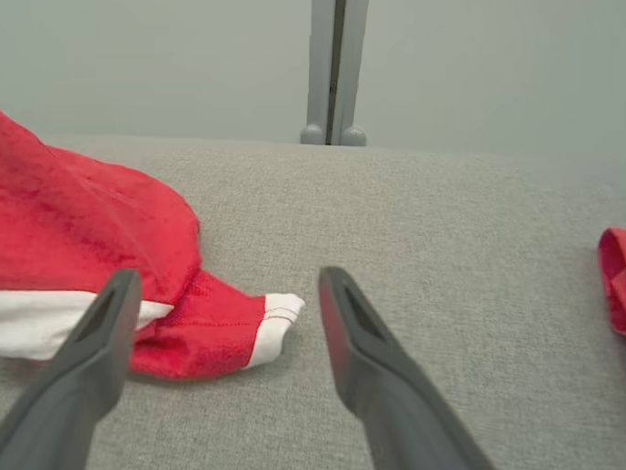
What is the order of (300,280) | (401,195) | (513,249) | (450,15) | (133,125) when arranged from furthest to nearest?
(133,125), (450,15), (401,195), (513,249), (300,280)

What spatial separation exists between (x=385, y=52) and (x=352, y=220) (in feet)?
1.649

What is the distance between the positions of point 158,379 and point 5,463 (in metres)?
0.160

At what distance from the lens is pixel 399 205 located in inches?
13.63

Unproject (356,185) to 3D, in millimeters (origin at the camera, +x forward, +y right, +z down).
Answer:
(370, 33, -39)

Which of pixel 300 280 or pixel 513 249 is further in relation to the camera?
pixel 513 249

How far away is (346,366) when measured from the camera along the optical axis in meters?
0.088

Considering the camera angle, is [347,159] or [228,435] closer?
[228,435]

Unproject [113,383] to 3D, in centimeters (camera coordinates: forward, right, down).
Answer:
(8.0, -3.8, 2.9)

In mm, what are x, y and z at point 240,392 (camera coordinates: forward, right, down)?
(205, -33, 73)

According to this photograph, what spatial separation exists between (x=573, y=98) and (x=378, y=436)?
805 mm

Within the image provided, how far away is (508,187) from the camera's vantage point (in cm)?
38.2

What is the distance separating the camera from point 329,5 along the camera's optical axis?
0.711m

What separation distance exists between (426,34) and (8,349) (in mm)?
713

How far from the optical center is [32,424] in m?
0.059

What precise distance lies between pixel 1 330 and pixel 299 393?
0.454ft

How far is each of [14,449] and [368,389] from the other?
59 millimetres

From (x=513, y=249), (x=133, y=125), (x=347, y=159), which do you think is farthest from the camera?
(x=133, y=125)

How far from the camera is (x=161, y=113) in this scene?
2.687 feet

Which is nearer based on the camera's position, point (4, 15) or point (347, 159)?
point (347, 159)

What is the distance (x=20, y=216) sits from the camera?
0.189 m

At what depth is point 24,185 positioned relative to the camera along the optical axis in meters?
0.187

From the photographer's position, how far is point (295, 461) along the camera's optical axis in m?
0.184
